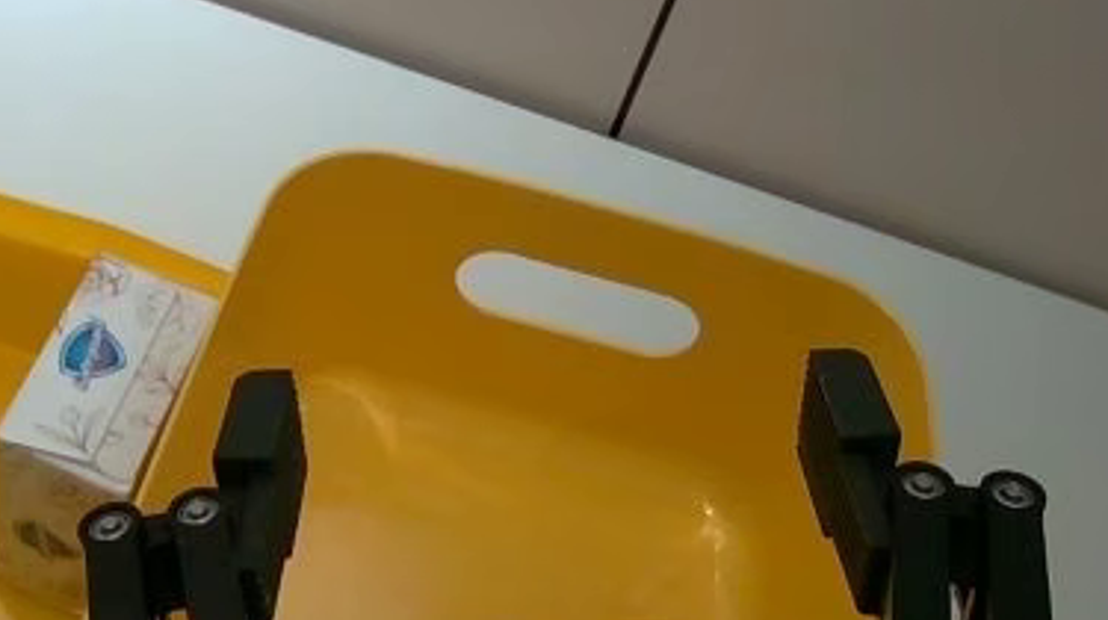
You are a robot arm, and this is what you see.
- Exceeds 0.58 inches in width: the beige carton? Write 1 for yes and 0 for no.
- 1
